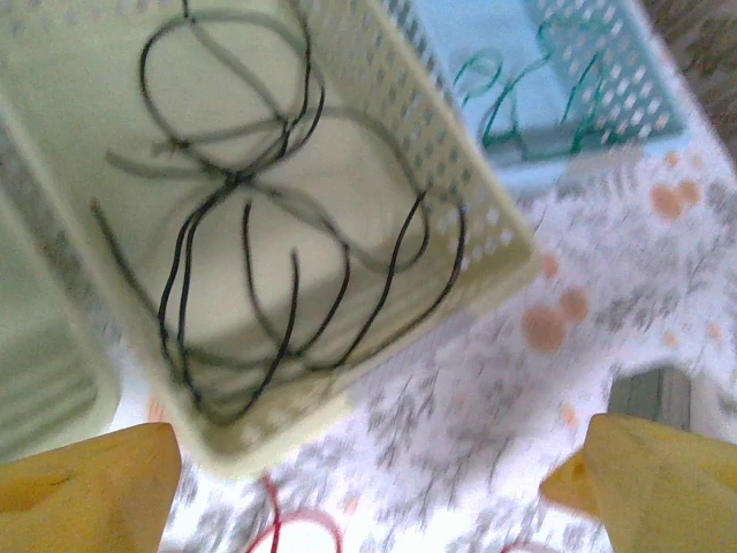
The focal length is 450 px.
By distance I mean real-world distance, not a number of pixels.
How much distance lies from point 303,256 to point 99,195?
126 mm

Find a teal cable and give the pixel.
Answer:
(502,96)

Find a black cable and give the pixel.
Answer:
(248, 240)

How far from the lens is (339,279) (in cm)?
30.1

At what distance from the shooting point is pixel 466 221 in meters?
0.288

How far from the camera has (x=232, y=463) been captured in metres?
0.178

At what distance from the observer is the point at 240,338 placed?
0.269 metres

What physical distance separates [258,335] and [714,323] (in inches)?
16.41

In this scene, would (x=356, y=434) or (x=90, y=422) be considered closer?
(x=90, y=422)

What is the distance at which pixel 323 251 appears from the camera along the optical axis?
0.303 meters

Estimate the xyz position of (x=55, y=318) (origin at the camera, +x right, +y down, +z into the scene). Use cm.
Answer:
(-17.2, 2.2, 24.1)

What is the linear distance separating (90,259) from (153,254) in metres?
0.085

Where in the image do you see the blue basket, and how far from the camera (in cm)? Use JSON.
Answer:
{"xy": [628, 70], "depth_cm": 37.1}

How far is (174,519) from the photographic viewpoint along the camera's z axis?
0.778 ft

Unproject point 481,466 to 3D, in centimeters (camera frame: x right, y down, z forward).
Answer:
(7.4, 12.8, 30.2)

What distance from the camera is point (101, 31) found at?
0.289 metres

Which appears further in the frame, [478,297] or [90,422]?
[478,297]

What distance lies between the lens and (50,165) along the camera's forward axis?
0.256m

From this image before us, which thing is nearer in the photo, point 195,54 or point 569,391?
point 195,54

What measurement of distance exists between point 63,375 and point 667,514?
0.881ft
